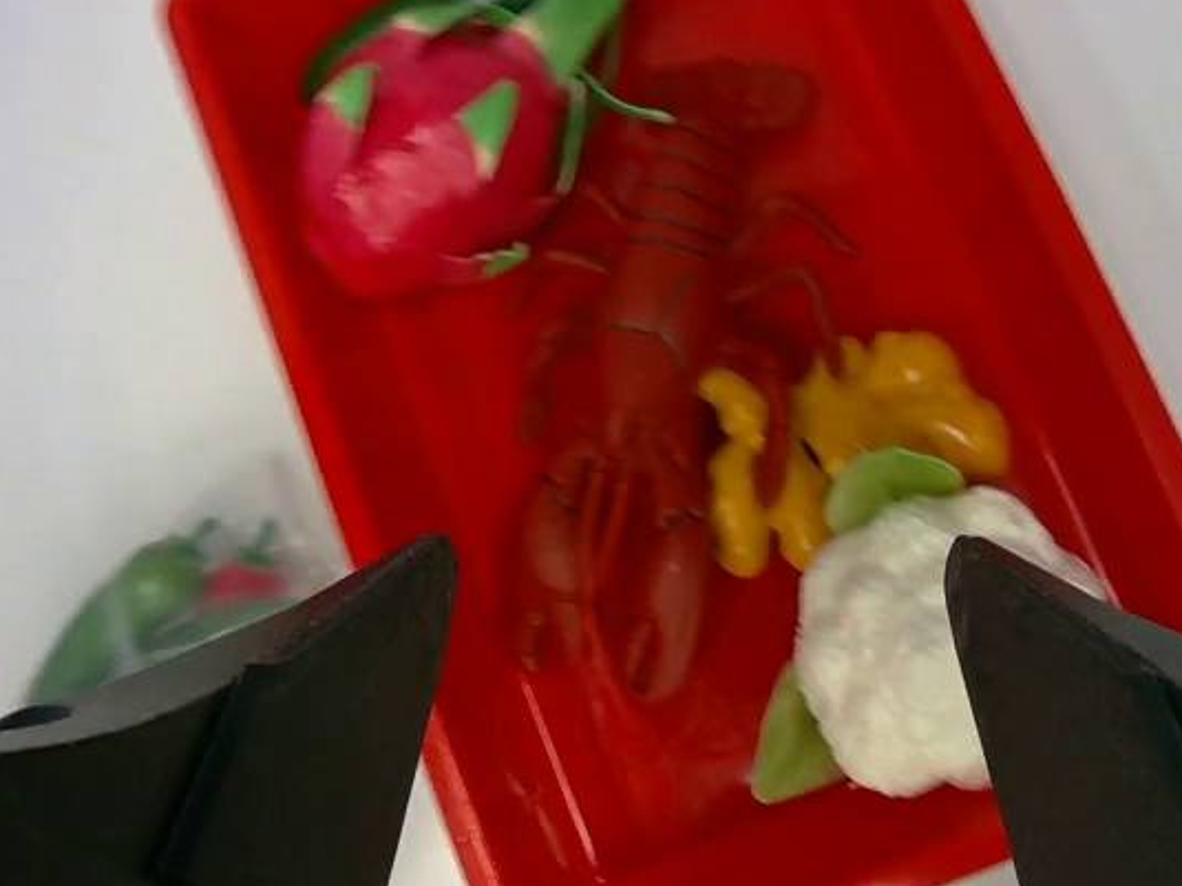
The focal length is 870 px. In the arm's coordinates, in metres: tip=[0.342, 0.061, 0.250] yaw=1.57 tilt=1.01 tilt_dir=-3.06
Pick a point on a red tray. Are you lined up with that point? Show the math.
Red tray: pixel (597, 862)
Spot straight below the gripper: (767, 562)
Error right in the picture ≈ -0.075 m
Error up in the picture ≈ -0.128 m
Picture right, in the arm's axes = (cos(yaw), sin(yaw)) = (cos(1.57), sin(1.57)) = (0.001, 1.000)
Picture up, in the arm's axes = (-sin(yaw), cos(yaw)) = (-1.000, 0.001)
Move = error right × picture right + error up × picture up = -0.075 × (0.001, 1.000) + (-0.128) × (-1.000, 0.001) = (0.128, -0.075) m
Target = tip + move = (0.342, 0.061) + (0.128, -0.075) = (0.470, -0.014) m
Distance to move = √(0.128² + (-0.075)²) = 0.148 m
Lined up (within 0.02 m)? 0.148 ≥ 0.02, so no
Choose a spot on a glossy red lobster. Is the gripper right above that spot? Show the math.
Glossy red lobster: pixel (681, 270)
Spot straight below the gripper: (767, 562)
Error right in the picture ≈ -0.030 m
Error up in the picture ≈ 0.114 m
Picture right, in the arm's axes = (cos(yaw), sin(yaw)) = (cos(1.57), sin(1.57)) = (0.001, 1.000)
Picture up, in the arm's axes = (-sin(yaw), cos(yaw)) = (-1.000, 0.001)
Move = error right × picture right + error up × picture up = -0.030 × (0.001, 1.000) + 0.114 × (-1.000, 0.001) = (-0.114, -0.030) m
Target = tip + move = (0.342, 0.061) + (-0.114, -0.030) = (0.228, 0.031) m
Distance to move = √((-0.114)² + (-0.030)²) = 0.118 m
Lined up (within 0.02 m)? 0.118 ≥ 0.02, so no
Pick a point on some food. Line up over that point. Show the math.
Food: pixel (878, 663)
Spot straight below the gripper: (767, 562)
Error right in the picture ≈ 0.041 m
Error up in the picture ≈ -0.035 m
Picture right, in the arm's axes = (cos(yaw), sin(yaw)) = (cos(1.57), sin(1.57)) = (0.001, 1.000)
Picture up, in the arm's axes = (-sin(yaw), cos(yaw)) = (-1.000, 0.001)
Move = error right × picture right + error up × picture up = 0.041 × (0.001, 1.000) + (-0.035) × (-1.000, 0.001) = (0.035, 0.041) m
Target = tip + move = (0.342, 0.061) + (0.035, 0.041) = (0.377, 0.102) m
Distance to move = √(0.035² + 0.041²) = 0.054 m
Lined up before the move (within 0.02 m)? 0.054 ≥ 0.02, so no
